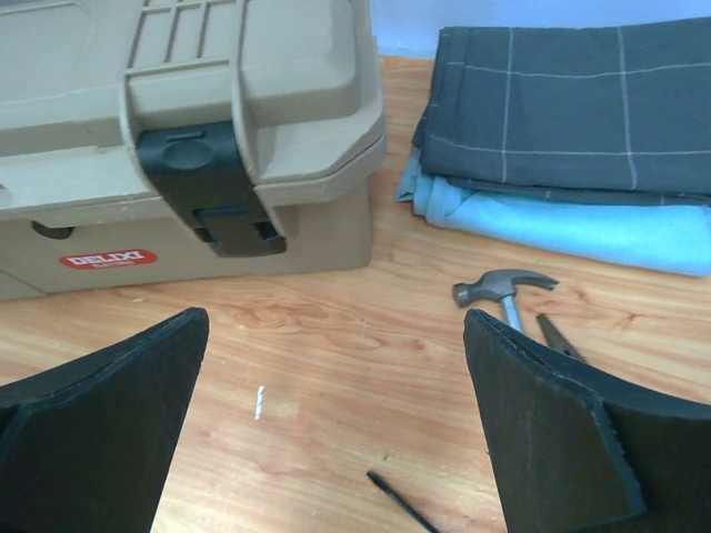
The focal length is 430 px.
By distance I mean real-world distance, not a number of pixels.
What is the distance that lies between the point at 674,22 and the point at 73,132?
0.489 meters

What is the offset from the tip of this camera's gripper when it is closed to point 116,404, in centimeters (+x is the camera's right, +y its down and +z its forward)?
(-4.5, 1.1, -5.5)

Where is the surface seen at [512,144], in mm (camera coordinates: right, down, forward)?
(138, -102, 370)

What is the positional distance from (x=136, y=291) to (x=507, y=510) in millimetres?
382

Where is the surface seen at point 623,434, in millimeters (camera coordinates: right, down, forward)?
(40, 25, 63)

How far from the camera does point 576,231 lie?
350 millimetres

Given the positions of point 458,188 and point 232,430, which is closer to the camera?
point 232,430

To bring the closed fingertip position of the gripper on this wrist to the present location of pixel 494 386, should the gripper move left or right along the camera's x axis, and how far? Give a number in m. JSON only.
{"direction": "right", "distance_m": 0.046}

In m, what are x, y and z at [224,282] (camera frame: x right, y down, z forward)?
(-0.117, 0.017, 0.397)

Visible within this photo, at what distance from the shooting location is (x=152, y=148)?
20.8 centimetres

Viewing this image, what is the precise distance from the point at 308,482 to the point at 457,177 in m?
0.267

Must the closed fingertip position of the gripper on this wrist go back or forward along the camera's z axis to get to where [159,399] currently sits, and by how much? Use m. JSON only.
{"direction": "back", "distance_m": 0.035}

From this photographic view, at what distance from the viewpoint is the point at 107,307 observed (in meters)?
0.400

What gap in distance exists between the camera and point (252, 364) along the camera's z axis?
1.181 ft

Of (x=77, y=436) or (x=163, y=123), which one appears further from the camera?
(x=163, y=123)

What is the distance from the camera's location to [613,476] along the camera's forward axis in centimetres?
6.5

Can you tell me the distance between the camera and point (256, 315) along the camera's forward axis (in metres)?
0.379

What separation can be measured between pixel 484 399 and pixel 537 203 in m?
0.275

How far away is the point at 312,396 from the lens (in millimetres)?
342

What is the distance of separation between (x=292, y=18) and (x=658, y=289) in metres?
0.342

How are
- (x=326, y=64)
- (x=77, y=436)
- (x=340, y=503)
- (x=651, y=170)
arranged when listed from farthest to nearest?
(x=651, y=170) → (x=340, y=503) → (x=326, y=64) → (x=77, y=436)

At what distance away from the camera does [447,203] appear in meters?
0.367

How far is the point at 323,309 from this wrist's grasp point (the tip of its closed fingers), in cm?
22.7

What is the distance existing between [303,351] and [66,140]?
222 millimetres

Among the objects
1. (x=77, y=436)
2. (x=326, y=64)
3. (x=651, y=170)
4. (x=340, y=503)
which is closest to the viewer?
(x=77, y=436)

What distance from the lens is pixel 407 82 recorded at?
483 millimetres

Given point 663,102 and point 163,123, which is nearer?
point 163,123
